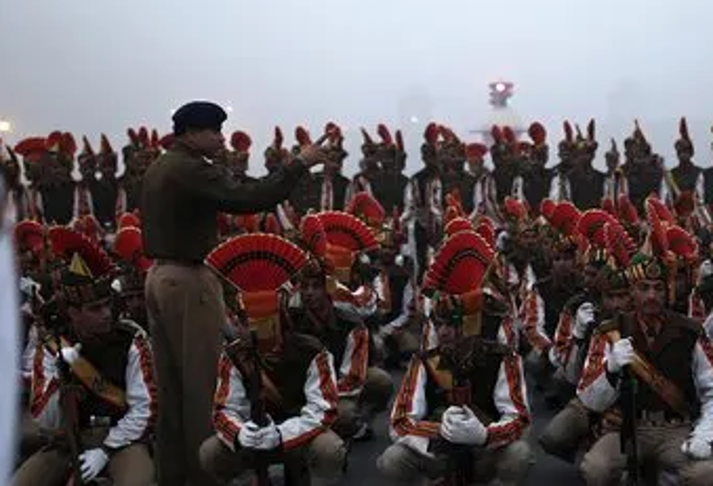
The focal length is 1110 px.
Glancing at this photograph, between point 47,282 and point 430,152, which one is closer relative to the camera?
point 47,282

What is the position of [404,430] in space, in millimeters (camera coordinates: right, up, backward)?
(274, -1055, -6240)

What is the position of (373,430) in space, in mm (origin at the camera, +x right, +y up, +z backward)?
(135, -1470, -8717)

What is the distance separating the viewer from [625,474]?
622 centimetres

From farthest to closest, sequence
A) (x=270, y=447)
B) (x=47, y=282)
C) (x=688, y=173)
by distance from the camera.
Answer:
(x=688, y=173) > (x=47, y=282) > (x=270, y=447)

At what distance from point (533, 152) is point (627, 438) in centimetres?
1100

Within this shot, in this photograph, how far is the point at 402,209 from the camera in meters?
15.9

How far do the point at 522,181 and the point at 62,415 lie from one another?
11.2 m

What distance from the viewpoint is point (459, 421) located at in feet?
19.3

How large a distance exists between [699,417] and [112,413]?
11.4 feet

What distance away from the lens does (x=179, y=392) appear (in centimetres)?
688

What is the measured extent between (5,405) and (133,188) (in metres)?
13.9

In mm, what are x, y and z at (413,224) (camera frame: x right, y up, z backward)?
(798, 265, -15493)

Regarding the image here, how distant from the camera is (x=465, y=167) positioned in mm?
16936

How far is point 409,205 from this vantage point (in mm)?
15945

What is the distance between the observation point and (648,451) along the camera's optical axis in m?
6.15

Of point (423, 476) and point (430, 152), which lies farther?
point (430, 152)

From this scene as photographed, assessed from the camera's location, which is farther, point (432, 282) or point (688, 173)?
point (688, 173)

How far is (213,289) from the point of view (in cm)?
676

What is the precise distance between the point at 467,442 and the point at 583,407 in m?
1.36

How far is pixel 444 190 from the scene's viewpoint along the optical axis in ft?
53.8

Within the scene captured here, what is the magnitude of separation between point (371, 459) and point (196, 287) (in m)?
2.01

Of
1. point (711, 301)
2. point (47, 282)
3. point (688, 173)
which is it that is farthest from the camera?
point (688, 173)
